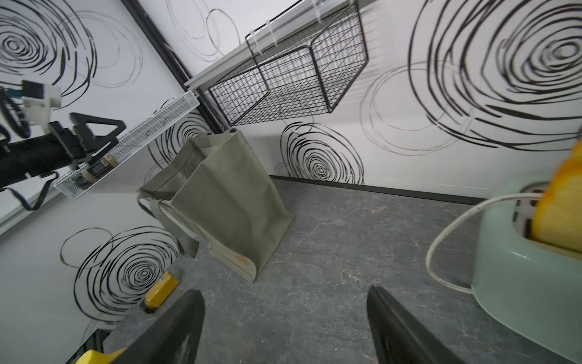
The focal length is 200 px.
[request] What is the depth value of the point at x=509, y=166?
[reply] 14.5 inches
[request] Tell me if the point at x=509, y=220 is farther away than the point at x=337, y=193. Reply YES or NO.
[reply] NO
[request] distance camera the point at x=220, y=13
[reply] 20.2 inches
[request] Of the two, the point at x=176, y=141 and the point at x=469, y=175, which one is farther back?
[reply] The point at x=176, y=141
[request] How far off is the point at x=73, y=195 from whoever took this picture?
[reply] 21.2 inches
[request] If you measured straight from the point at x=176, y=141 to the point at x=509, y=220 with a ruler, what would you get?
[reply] 35.0 inches
